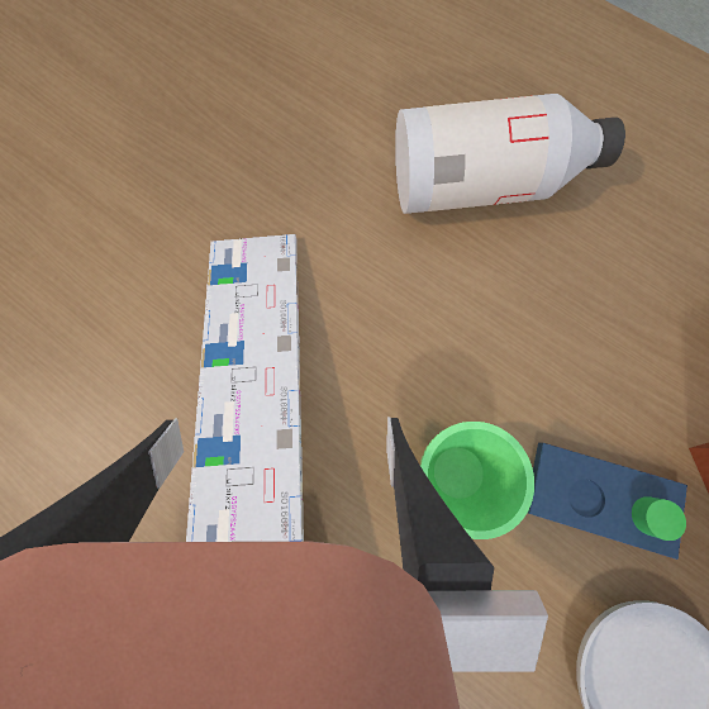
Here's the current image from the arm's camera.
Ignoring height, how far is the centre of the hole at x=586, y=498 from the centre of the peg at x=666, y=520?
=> Around 38 millimeters
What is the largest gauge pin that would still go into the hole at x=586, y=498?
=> Around 22 millimeters
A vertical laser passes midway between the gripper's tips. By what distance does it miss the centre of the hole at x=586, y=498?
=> Around 168 millimeters
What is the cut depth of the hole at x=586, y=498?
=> Around 3 millimeters
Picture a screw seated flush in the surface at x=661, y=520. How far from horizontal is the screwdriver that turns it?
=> Around 90°
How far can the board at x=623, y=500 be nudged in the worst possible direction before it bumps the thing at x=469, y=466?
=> Around 22 millimeters
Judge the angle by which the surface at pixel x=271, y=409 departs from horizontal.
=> Around 11°
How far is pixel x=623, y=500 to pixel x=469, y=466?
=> Around 93 millimeters
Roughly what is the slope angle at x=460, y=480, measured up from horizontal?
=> Around 0°
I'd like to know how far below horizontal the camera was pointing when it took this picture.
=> Around 78°
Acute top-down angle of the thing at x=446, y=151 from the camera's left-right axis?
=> Around 6°
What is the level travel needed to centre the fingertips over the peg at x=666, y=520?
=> Around 206 millimeters
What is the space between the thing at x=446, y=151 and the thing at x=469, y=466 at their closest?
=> Around 143 millimeters
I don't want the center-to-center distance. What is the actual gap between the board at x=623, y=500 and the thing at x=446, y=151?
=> Around 161 millimeters
